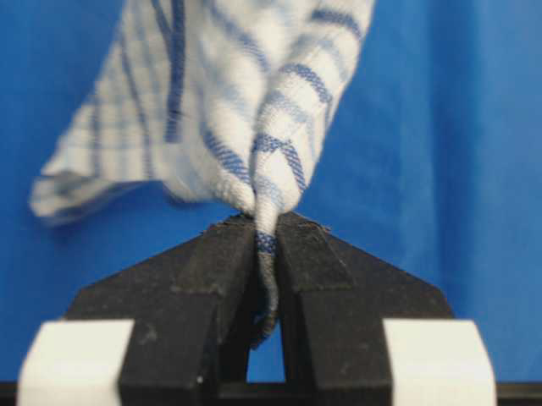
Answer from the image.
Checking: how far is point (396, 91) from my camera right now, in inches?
about 12.1 inches
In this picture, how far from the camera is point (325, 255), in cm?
about 11.2 centimetres
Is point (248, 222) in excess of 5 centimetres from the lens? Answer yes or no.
yes
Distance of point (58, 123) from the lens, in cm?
about 29.1 centimetres
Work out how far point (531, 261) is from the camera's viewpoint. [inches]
about 11.8 inches
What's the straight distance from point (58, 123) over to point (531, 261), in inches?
about 10.7 inches
